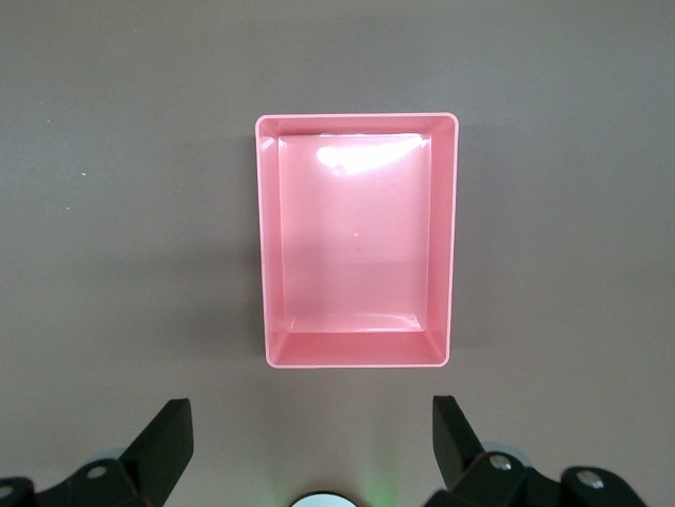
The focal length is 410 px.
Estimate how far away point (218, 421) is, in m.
0.666
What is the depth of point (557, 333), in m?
0.628
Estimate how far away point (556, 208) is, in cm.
59.1
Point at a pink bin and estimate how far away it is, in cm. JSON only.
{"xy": [443, 242], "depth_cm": 53.9}
